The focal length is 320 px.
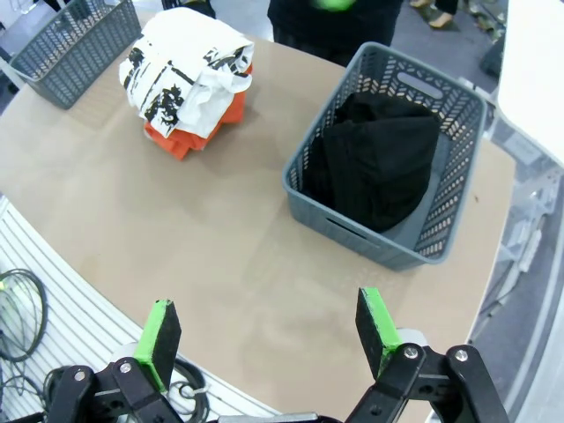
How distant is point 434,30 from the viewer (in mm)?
1822

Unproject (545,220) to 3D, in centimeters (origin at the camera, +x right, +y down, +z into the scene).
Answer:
(150.3, 0.6, 139.4)

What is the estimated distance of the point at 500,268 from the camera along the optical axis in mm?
1336

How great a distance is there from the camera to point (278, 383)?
42.0cm

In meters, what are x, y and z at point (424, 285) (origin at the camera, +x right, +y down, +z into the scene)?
(0.219, 0.101, 0.455)

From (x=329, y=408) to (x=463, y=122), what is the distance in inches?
20.05

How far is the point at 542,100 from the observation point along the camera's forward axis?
1.920 ft

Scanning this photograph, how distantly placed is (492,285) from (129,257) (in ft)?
5.06

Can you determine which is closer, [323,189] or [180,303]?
[323,189]

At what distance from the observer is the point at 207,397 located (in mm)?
532

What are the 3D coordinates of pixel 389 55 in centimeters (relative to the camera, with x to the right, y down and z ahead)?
(17.4, -26.6, 45.1)

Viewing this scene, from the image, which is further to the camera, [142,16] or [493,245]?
[142,16]

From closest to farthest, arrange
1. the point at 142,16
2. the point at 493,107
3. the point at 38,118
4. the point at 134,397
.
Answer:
the point at 134,397 < the point at 38,118 < the point at 142,16 < the point at 493,107

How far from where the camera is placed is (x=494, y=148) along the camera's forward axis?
52.7 cm

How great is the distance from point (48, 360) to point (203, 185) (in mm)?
570

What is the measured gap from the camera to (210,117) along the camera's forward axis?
1.550 feet

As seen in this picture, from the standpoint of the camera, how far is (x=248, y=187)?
513mm

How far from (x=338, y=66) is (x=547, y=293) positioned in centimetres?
164.8

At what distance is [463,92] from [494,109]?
5.284ft

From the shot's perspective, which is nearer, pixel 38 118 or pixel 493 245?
pixel 493 245

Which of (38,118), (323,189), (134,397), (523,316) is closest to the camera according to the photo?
(134,397)

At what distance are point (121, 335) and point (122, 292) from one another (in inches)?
7.29

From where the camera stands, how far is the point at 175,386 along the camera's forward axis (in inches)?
21.01
